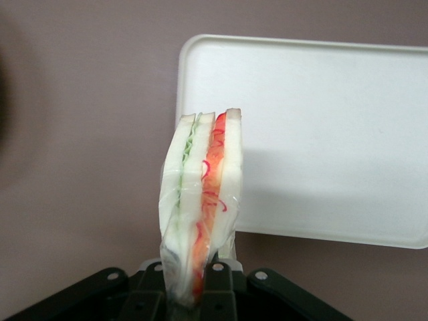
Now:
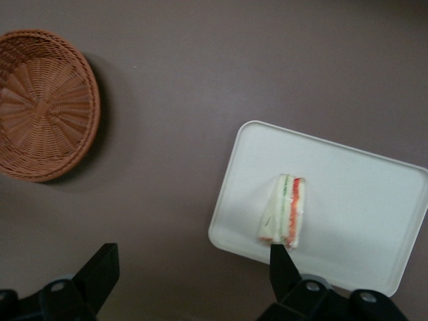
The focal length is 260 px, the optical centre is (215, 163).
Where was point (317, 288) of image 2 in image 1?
on the gripper
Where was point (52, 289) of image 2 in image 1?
on the gripper
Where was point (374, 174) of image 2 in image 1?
[385, 76]
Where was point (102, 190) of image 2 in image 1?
[23, 183]
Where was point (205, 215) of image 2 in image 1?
hidden
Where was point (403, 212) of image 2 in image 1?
out of view
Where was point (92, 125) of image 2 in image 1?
out of view
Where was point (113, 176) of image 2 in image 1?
[31, 161]
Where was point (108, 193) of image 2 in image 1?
[31, 185]
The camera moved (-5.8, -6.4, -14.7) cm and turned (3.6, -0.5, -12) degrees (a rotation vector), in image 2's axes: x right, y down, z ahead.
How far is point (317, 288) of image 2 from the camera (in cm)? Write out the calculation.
In image 1: it moves with the camera, so can't triangulate
Depth ≈ 10.1 cm
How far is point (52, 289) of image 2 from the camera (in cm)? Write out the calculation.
In image 1: it moves with the camera, so can't triangulate
Depth ≈ 10.1 cm
